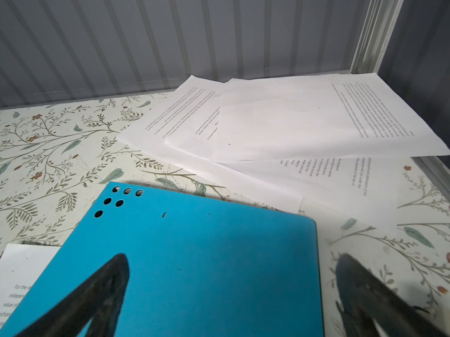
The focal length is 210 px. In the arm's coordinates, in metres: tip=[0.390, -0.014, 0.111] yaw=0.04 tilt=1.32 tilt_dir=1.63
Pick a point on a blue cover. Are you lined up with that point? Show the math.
Blue cover: at (224, 260)
Spot straight below the gripper: (240, 319)
Error right in the picture ≈ -0.013 m
Error up in the picture ≈ 0.039 m
Picture right, in the arm's axes = (cos(yaw), sin(yaw)) = (cos(0.04), sin(0.04)) = (0.999, 0.040)
Picture up, in the arm's axes = (-sin(yaw), cos(yaw)) = (-0.040, 0.999)
Move = error right × picture right + error up × picture up = -0.013 × (0.999, 0.040) + 0.039 × (-0.040, 0.999) = (-0.015, 0.038) m
New position = tip + move = (0.390, -0.014) + (-0.015, 0.038) = (0.375, 0.024) m
Distance to move = √((-0.015)² + 0.038²) = 0.041 m
Lined up (within 0.02 m)? 0.041 ≥ 0.02, so no
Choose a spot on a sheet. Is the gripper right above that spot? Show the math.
Sheet: at (302, 117)
Spot straight below the gripper: (240, 319)
Error right in the picture ≈ 0.106 m
Error up in the picture ≈ 0.233 m
Picture right, in the arm's axes = (cos(yaw), sin(yaw)) = (cos(0.04), sin(0.04)) = (0.999, 0.040)
Picture up, in the arm's axes = (-sin(yaw), cos(yaw)) = (-0.040, 0.999)
Move = error right × picture right + error up × picture up = 0.106 × (0.999, 0.040) + 0.233 × (-0.040, 0.999) = (0.097, 0.237) m
New position = tip + move = (0.390, -0.014) + (0.097, 0.237) = (0.487, 0.223) m
Distance to move = √(0.097² + 0.237²) = 0.256 m
Lined up (within 0.02 m)? 0.256 ≥ 0.02, so no
